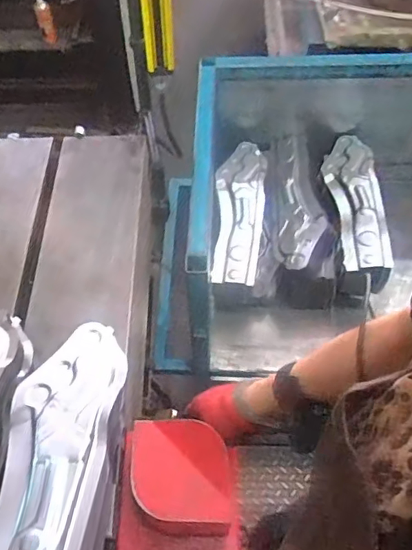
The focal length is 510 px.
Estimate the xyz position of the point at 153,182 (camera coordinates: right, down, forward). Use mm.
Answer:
(-112, -193, 1088)

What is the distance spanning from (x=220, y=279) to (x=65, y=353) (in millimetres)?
584

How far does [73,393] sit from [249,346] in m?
0.694

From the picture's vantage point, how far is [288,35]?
2187mm

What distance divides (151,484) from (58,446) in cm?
11.9

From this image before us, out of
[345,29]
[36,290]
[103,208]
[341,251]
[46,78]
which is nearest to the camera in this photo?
[36,290]

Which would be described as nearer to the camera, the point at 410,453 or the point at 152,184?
the point at 410,453

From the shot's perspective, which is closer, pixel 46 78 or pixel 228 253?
pixel 228 253

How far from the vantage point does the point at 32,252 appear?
2.892ft

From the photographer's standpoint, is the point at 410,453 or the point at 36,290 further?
the point at 36,290

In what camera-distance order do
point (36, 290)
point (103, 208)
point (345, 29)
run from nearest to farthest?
point (36, 290) → point (103, 208) → point (345, 29)

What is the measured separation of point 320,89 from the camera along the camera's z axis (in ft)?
4.224

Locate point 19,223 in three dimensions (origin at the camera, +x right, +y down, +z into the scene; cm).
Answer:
(-33.3, -9.2, 90.3)

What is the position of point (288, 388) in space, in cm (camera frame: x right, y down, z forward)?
(9.5, 13.2, 60.1)

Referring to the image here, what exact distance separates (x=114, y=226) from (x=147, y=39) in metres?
0.351

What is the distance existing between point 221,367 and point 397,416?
0.911m

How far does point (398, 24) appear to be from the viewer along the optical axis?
192.0 cm

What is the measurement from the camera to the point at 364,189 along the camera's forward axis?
1283mm

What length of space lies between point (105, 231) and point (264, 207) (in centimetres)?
50.5

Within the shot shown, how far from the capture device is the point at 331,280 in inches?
47.01

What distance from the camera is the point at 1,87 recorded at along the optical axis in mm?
2509

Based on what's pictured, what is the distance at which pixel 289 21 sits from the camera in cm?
215.2

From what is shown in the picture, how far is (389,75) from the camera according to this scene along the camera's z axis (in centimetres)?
125.5
